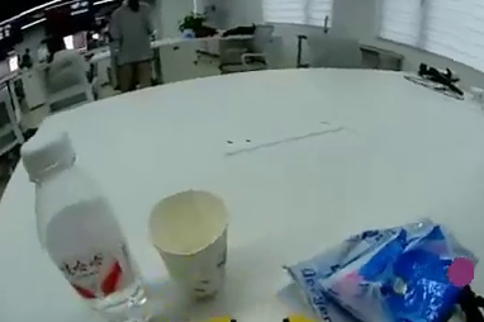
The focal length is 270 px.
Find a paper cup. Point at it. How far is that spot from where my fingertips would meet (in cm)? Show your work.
Where the fingertips would meet: at (254, 305), depth ≈ 12.4 cm
Paper cup: at (188, 221), depth ≈ 23.3 cm
Ahead = object depth − fingertip depth = 23.3 − 12.4 = 10.9 cm
Right of the fingertips ≈ -6.1 cm
Down from the fingertips ≈ -3.3 cm
Total distance = √(ahead² + right² + down²) = √(10.9² + (-6.1)² + (-3.3)²) = 12.9 cm
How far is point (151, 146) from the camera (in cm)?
48.0
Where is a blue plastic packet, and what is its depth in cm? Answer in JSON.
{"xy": [384, 275], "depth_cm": 19.5}
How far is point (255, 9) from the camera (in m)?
3.865
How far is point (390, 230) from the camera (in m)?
0.304
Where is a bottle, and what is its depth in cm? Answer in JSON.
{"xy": [82, 240], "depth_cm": 13.6}
